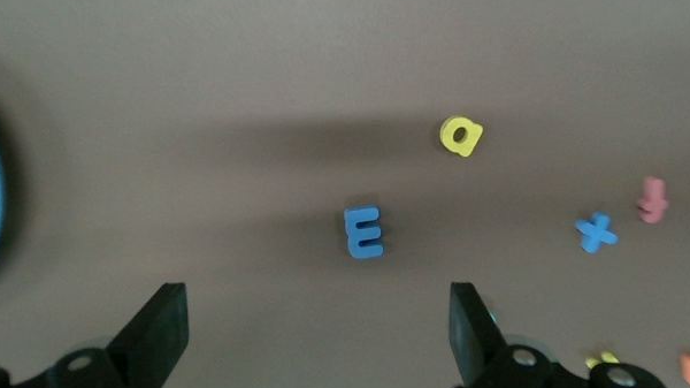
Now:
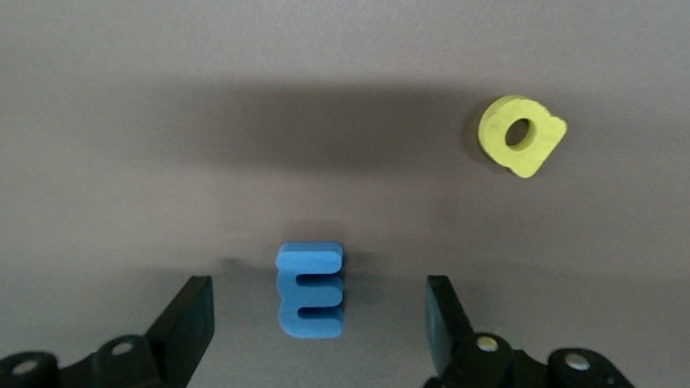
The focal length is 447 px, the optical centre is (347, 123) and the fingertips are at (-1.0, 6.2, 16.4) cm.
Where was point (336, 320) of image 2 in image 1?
[379, 245]
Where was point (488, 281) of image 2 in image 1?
[456, 213]
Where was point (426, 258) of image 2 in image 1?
[422, 204]
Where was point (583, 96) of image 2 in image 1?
[491, 111]
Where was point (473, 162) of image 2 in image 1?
[438, 152]
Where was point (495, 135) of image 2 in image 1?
[447, 137]
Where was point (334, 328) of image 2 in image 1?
[378, 250]
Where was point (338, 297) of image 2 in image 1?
[379, 232]
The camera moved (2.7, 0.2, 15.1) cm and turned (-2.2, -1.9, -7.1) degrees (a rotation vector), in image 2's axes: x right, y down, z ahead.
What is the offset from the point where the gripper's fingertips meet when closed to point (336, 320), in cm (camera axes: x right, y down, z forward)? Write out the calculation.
Same point in image 1: (379, 245)
Lens distortion: small
With the camera's turn undone = (379, 245) rotated by (2.2, 1.9, 7.1) degrees = (379, 231)
Parallax in y = 231 - 320 = -89 px
Pixels from centre = 231 - 123 = 108 px
Depth = (focal length * move down - pixels from centre * move ahead) / parallax = (447 * 0.2 - 108 * 15.1) / (-89) = (89.4 - 1630.8) / (-89) = -1541.4 / (-89) = 17.3 cm
Right of the camera = (x - centre x) * depth / focal length = (336 - 347) * 17.3 / 447 = -0.4 cm
Down from the camera = (y - centre y) * depth / focal length = (320 - 123) * 17.3 / 447 = 7.6 cm
Offset = (right, down, depth) - fingertips = (-0.4, 7.6, 17.3) - (-1.0, 6.2, 16.4) = (0.6, 1.4, 0.9) cm
Is that point where the fingertips would close? maybe
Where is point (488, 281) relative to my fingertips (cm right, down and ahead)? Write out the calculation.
Same point in image 1: (456, 213)
Lens distortion: small
With the camera's turn undone = (456, 213) rotated by (2.2, 1.9, 7.1) degrees = (460, 210)
Parallax in y = 210 - 281 = -71 px
Pixels from centre = 210 - 123 = 87 px
Depth = (focal length * move down - pixels from centre * move ahead) / parallax = (447 * 0.2 - 87 * 15.1) / (-71) = (89.4 - 1313.7) / (-71) = -1224.3 / (-71) = 17.2 cm
Right of the camera = (x - centre x) * depth / focal length = (488 - 347) * 17.2 / 447 = 5.4 cm
Down from the camera = (y - centre y) * depth / focal length = (281 - 123) * 17.2 / 447 = 6.1 cm
Offset = (right, down, depth) - fingertips = (5.4, 6.1, 17.2) - (-1.0, 6.2, 16.4) = (6.4, -0.1, 0.8) cm
Is that point where the fingertips would close? no
